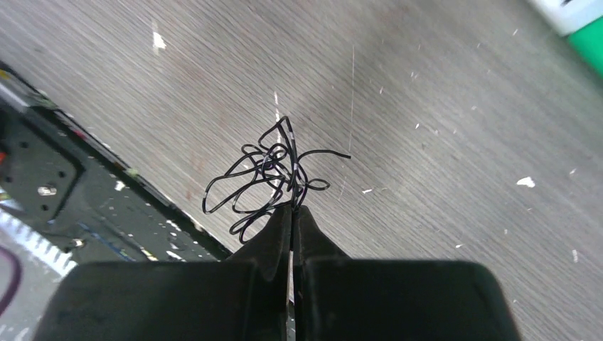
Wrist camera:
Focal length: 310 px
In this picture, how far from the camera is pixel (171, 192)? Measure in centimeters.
25.6 cm or so.
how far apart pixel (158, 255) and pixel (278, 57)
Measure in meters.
Looks like 0.198 m.
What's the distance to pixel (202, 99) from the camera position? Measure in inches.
I'd say 9.2 in.
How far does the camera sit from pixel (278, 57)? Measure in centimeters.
Roughly 21.6 cm from the viewpoint.
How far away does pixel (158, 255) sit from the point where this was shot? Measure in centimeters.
Roughly 27.3 cm from the viewpoint.
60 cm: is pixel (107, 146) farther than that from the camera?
No.
